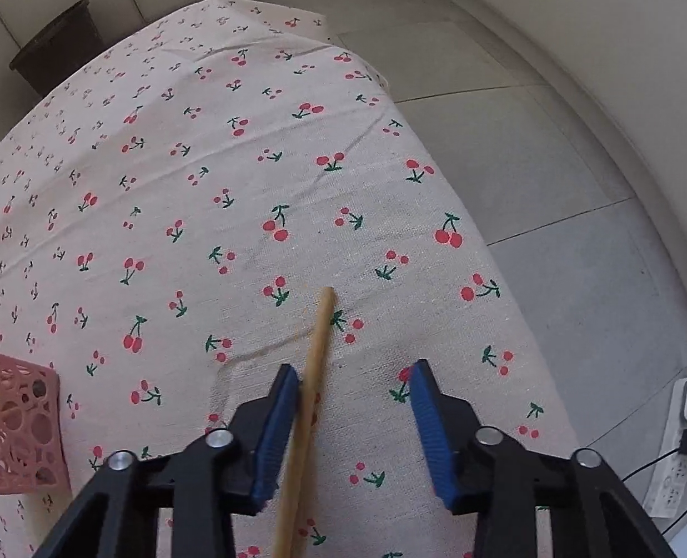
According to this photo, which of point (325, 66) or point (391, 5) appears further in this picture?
point (391, 5)

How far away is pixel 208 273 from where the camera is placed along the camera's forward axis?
0.484 feet

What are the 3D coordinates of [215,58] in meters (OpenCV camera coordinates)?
(-0.097, -0.166, 0.205)

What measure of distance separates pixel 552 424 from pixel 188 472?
0.421 feet

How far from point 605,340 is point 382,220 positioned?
0.41 m

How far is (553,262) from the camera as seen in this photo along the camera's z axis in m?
0.41

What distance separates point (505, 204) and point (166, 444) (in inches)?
19.07

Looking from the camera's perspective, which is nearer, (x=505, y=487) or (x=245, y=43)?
(x=505, y=487)

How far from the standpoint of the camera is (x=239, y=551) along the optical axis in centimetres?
10.2

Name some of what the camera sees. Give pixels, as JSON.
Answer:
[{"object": "power strip", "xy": [678, 461]}]

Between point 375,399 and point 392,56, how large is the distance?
27.45 inches

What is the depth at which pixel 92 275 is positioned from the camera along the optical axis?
15.6cm

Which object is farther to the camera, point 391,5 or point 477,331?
point 391,5

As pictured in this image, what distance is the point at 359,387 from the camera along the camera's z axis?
0.407 feet

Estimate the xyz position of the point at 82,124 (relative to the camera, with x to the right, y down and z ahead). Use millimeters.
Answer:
(-221, -132, 204)

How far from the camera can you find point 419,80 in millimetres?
558

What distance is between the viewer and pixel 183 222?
15.9cm

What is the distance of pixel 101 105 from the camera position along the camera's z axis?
8.26 inches
